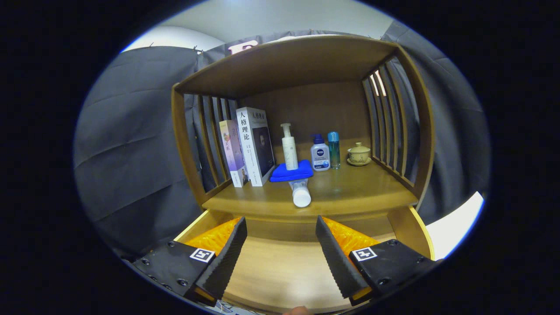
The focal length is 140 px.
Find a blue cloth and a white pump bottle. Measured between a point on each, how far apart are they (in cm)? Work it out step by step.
Blue cloth: at (292, 173), depth ≈ 44.5 cm
White pump bottle: at (289, 146), depth ≈ 47.8 cm
Difference across the image ≈ 10.0 cm
Depth difference = 47.8 − 44.5 = 3.3 cm
Distance = √(difference across the image² + depth difference²) = √(10.0² + 3.3²) = 10.5 cm
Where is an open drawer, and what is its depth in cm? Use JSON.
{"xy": [280, 267], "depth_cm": 22.9}
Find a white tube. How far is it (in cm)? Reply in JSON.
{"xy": [300, 193], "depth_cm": 27.7}
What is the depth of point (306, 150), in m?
0.576
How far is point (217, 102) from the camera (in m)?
0.435
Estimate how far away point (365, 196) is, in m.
0.273
